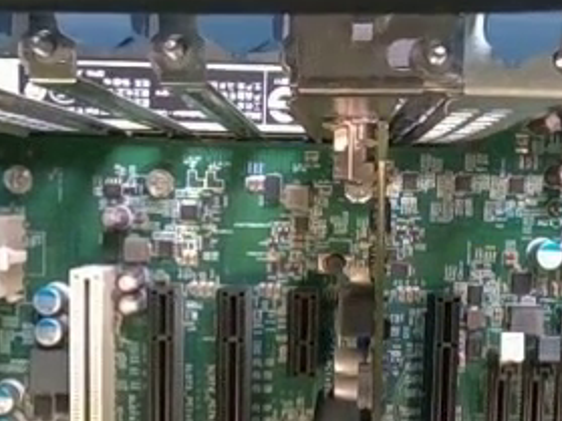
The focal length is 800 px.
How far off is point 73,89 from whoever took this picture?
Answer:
14.0 cm
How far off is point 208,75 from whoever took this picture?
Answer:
13.0 cm
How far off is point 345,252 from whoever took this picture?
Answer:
23.4 cm
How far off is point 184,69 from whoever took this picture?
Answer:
12.7 cm
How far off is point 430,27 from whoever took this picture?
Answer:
12.0 cm
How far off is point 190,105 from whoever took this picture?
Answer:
16.6 cm
